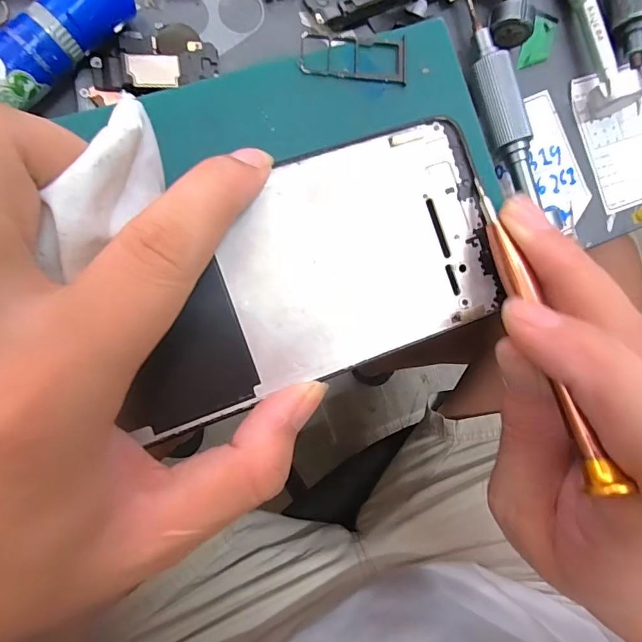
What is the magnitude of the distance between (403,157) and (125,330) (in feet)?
0.359

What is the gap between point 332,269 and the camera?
0.500 ft

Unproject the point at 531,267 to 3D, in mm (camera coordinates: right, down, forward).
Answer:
(67, -17, 140)

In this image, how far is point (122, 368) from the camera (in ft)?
0.352

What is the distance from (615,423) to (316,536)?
40.2cm

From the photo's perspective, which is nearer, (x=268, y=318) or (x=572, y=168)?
(x=268, y=318)

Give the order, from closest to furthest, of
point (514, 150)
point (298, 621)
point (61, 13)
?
point (61, 13), point (514, 150), point (298, 621)

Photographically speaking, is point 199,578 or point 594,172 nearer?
point 594,172

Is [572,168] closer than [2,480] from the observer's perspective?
No

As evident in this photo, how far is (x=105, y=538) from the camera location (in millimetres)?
116

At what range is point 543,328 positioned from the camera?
12.2 centimetres

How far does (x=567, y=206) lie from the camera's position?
0.625ft

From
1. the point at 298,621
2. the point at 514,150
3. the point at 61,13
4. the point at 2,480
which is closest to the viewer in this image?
the point at 2,480

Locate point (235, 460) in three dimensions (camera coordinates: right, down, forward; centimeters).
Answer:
(-2.5, 4.1, 12.8)

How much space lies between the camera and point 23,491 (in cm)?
9.8

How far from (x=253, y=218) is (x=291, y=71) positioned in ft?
0.183

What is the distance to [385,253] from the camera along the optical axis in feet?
0.513

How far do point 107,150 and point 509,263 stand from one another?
121mm

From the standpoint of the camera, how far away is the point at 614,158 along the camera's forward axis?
0.194 m

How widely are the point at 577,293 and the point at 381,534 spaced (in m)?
0.364

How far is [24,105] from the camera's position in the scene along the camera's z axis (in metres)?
0.144

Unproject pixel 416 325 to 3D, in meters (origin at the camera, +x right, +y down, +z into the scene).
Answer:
(0.034, 0.002, 0.156)

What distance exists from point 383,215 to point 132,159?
0.269ft
